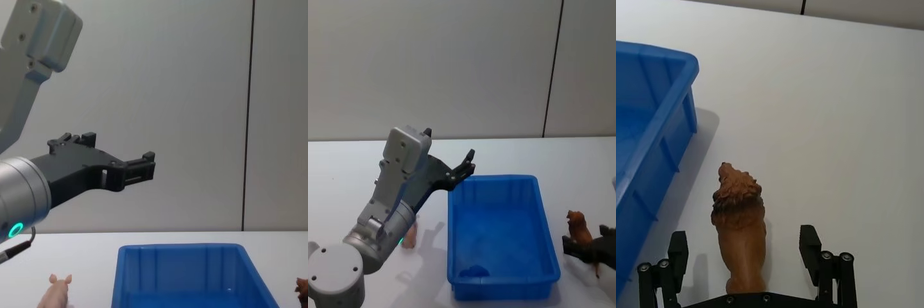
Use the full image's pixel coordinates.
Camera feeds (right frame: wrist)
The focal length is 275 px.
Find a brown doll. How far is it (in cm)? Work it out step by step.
Pixel: (738, 209)
Edges: (715, 228), (765, 226)
Apparent size = √((765 - 715)² + (228 - 226)²) = 50 px
Real size ≈ 3.0 cm
Depth = focal length · real size / apparent size = 275 · 3.0 / 50 = 16.5 cm
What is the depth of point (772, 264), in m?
0.201
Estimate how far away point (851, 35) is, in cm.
35.3
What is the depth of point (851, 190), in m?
0.232
